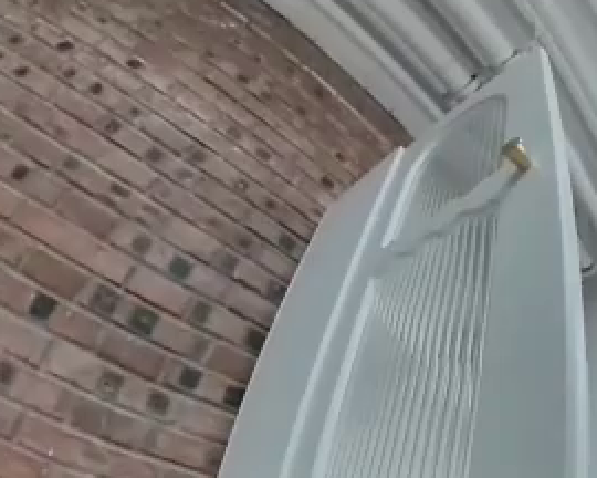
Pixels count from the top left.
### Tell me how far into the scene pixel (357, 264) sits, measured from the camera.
~46.7 cm

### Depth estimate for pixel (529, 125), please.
~28.4 cm

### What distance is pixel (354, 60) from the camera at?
~121.3 cm

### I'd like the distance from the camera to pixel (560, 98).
~118.5 cm

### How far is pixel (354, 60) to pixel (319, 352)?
~112.8 cm

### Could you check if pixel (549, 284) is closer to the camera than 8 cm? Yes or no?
No

